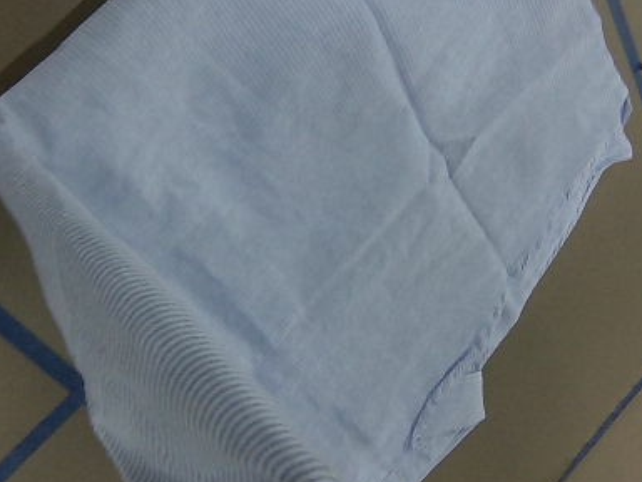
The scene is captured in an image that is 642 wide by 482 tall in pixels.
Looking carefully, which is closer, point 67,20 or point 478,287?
point 67,20

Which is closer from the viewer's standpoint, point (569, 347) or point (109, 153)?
point (109, 153)

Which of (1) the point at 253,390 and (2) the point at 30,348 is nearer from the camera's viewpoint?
(1) the point at 253,390

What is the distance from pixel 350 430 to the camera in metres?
0.446

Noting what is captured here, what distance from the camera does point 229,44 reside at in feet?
1.078

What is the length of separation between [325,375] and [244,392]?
0.232 metres

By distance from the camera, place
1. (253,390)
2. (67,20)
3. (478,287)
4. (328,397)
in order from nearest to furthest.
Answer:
(253,390), (67,20), (328,397), (478,287)

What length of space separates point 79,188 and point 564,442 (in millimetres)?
435

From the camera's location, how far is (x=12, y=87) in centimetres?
29.0

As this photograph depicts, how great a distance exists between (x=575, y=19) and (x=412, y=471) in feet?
0.954

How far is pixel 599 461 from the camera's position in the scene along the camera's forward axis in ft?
2.073

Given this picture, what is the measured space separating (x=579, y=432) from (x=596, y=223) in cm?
17.1

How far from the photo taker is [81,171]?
0.307m

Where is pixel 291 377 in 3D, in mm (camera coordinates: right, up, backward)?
(-15, -70, -409)

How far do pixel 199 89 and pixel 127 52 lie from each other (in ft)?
0.116

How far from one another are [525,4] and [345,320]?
201 mm

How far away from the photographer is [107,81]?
1.001 feet

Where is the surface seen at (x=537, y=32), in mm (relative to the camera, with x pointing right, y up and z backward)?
(123, 118, -439)

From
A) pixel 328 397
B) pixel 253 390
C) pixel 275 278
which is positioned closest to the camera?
pixel 253 390

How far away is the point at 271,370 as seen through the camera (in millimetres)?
398

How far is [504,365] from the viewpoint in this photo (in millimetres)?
521

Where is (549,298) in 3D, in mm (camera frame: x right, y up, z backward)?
(152, -38, -529)

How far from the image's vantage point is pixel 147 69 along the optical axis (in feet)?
1.025
